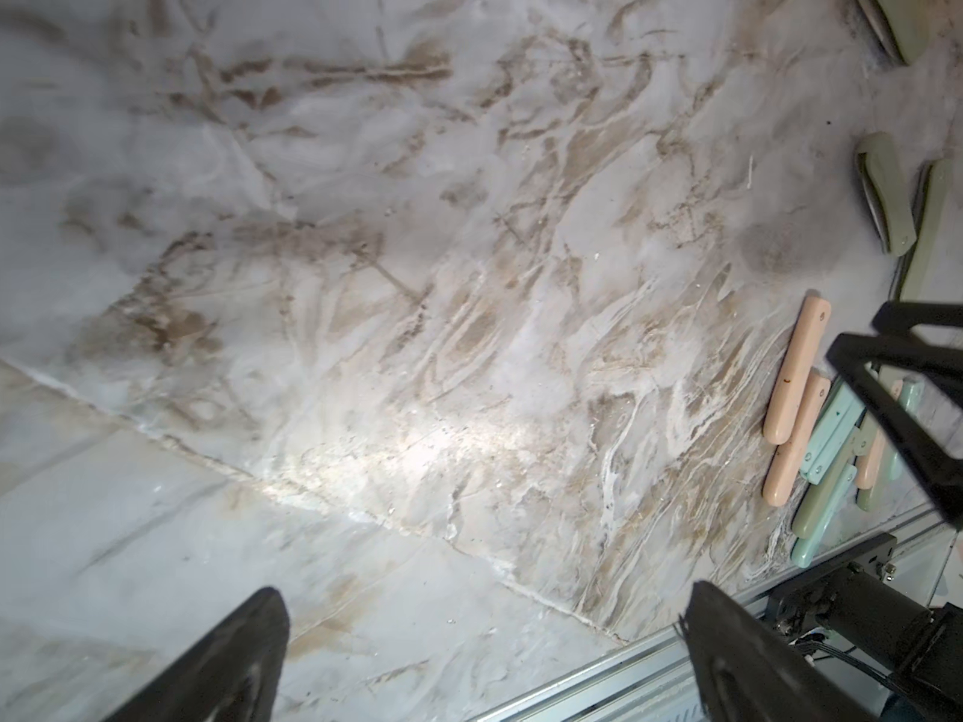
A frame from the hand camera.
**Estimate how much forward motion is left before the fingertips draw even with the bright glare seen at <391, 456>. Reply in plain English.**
8.8 centimetres ahead.

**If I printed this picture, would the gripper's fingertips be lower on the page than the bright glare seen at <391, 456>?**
Yes.

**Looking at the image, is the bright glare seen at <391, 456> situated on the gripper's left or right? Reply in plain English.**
Hmm, left.

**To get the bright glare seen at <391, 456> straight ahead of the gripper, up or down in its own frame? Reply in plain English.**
You'd move down.

